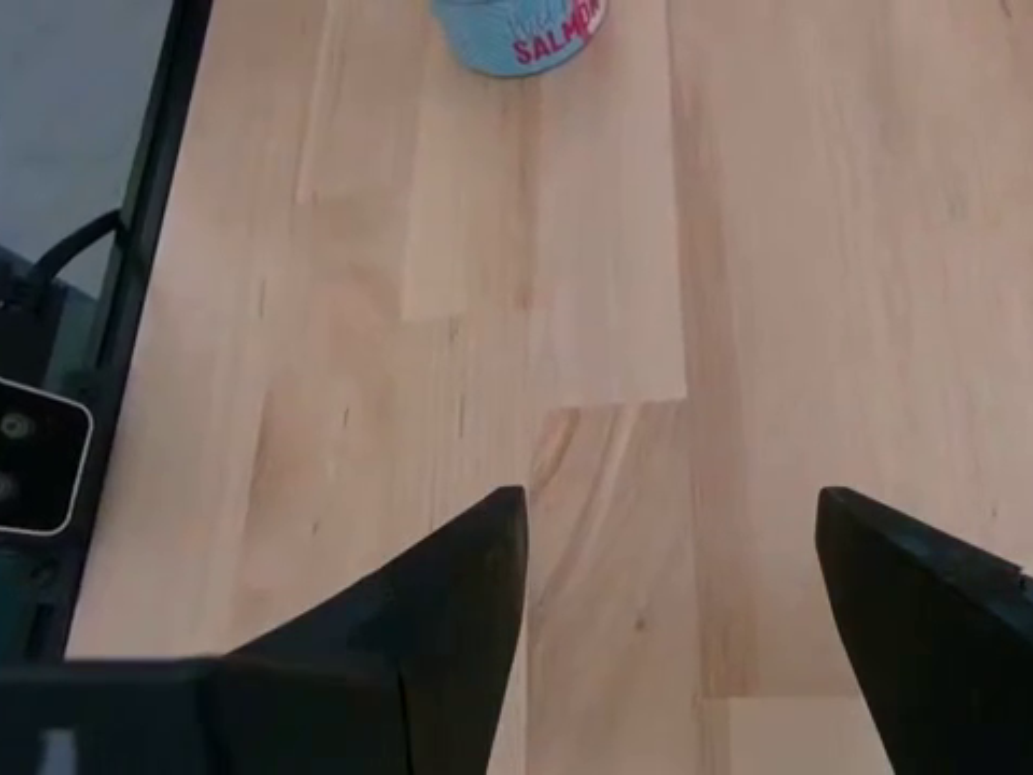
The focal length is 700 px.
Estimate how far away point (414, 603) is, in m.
0.07
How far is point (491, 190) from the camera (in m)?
0.23
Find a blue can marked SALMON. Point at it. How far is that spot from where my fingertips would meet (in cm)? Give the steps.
Where the fingertips would meet: pixel (686, 511), depth ≈ 10.9 cm
Blue can marked SALMON: pixel (515, 35), depth ≈ 23.4 cm
Forward = object depth - fingertip depth = 23.4 - 10.9 = 12.5 cm
Right of the fingertips ≈ -4.6 cm
Down from the fingertips ≈ -13.9 cm
Distance = √(forward² + right² + down²) = √(12.5² + (-4.6)² + (-13.9)²) = 19.3 cm
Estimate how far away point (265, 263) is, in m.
0.24
